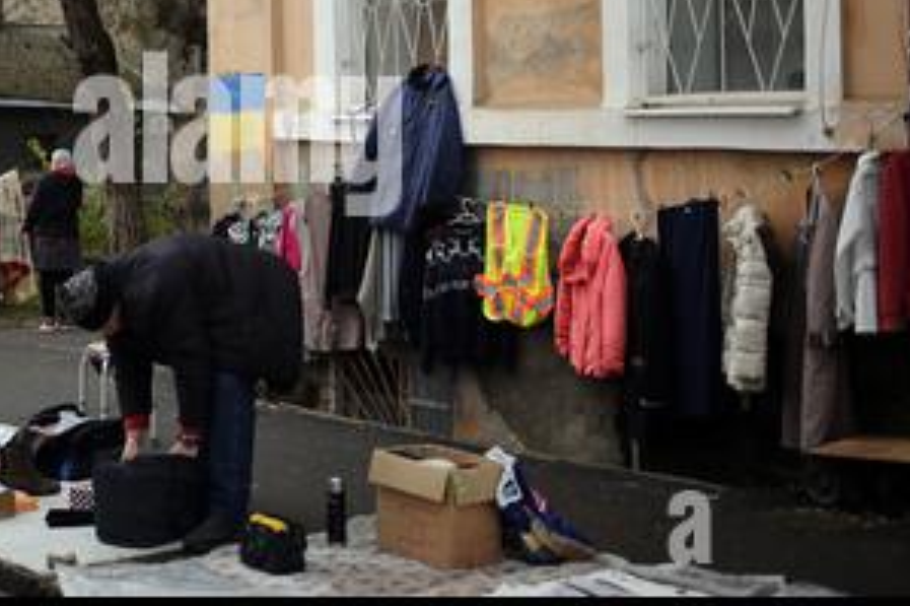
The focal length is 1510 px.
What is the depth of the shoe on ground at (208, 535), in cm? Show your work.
Edges: (179, 549), (245, 521)
Physical size ≈ 32.2 cm
Size in pixels = sqrt((245 - 179)^2 + (549 - 521)^2) = 72 px
Depth = focal length * physical size / size in pixels = 1510 * 32.2 / 72 = 675.3 cm
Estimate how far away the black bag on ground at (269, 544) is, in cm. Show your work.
Edges: (239, 544), (306, 544)
Physical size ≈ 28.5 cm
Size in pixels = 306 - 239 = 67 px
Depth = focal length * physical size / size in pixels = 1510 * 28.5 / 67 = 642.3 cm
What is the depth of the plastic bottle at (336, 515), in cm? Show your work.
Edges: (337, 476), (336, 545)
Physical size ≈ 31.5 cm
Size in pixels = sqrt((337 - 336)^2 + (545 - 476)^2) = 69 px
Depth = focal length * physical size / size in pixels = 1510 * 31.5 / 69 = 689.3 cm
